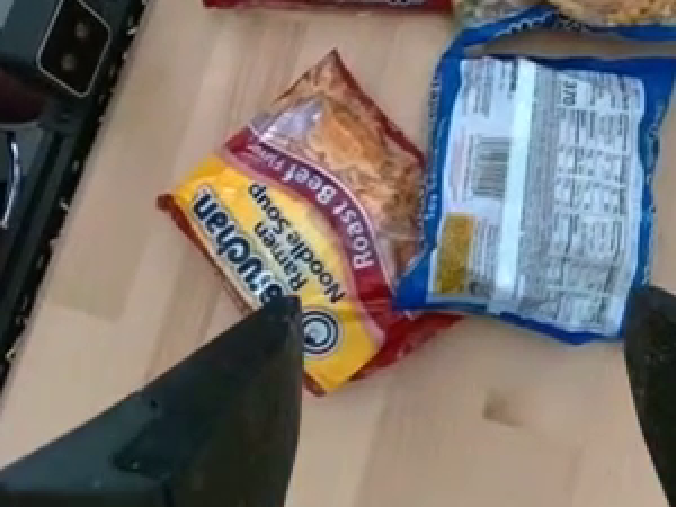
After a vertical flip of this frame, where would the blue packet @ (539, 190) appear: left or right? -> Right.
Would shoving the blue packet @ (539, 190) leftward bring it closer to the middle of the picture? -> Yes.
